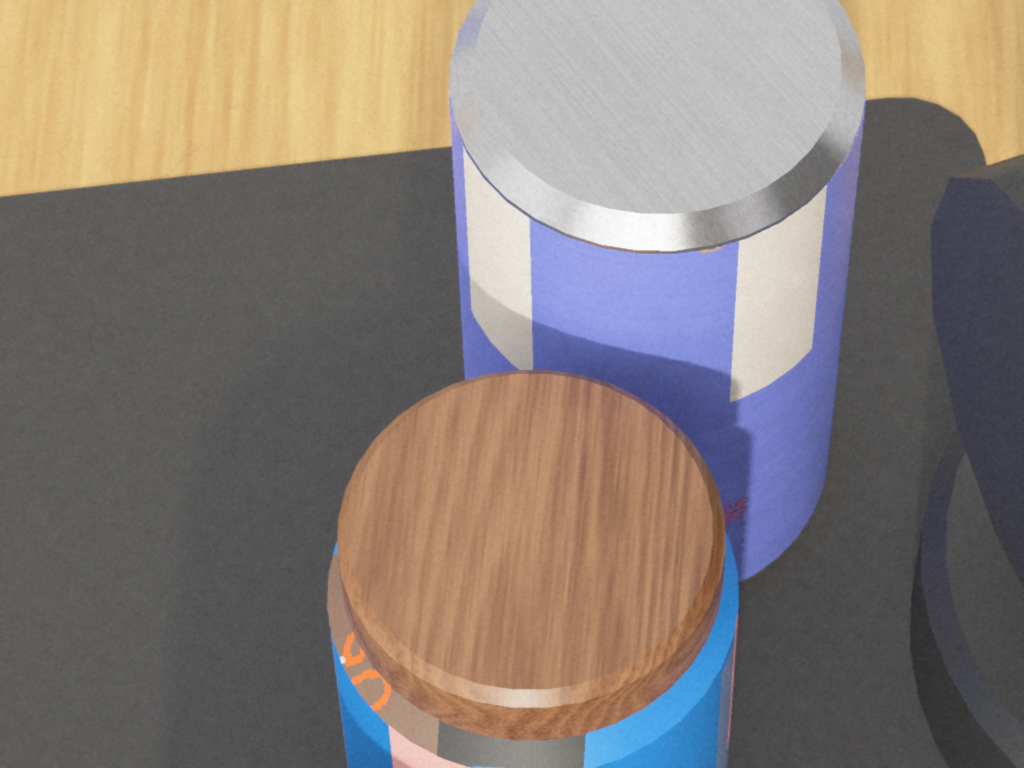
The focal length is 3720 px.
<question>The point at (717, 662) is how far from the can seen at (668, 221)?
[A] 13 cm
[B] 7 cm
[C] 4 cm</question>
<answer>B</answer>
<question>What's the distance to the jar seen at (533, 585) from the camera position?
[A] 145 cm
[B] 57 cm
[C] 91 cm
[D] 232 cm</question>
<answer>B</answer>
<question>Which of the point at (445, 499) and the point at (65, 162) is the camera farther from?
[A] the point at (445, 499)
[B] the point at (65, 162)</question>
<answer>B</answer>
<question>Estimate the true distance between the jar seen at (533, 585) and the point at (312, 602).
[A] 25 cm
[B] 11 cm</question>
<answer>B</answer>
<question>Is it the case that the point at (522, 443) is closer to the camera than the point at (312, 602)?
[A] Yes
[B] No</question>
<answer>A</answer>
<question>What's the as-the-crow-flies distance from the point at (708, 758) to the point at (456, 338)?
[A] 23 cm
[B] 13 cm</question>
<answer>B</answer>
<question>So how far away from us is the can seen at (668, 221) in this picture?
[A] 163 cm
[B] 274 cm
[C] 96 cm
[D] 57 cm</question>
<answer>D</answer>
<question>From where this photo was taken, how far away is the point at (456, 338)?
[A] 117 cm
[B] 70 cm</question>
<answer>B</answer>
